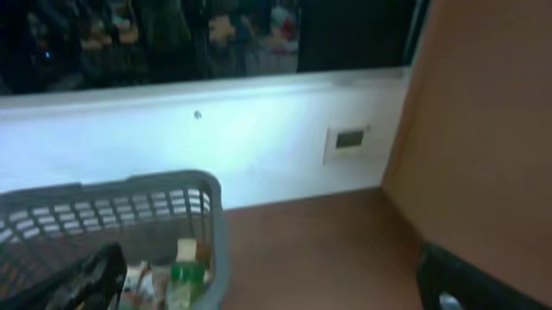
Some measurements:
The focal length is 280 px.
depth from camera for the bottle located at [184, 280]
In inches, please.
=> 20.7 in
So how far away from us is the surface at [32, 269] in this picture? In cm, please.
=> 56.1 cm
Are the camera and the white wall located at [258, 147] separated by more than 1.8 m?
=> no
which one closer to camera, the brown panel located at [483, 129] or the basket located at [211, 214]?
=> the basket
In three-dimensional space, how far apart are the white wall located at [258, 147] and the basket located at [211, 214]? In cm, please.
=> 31.2 cm
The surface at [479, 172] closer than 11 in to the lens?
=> no
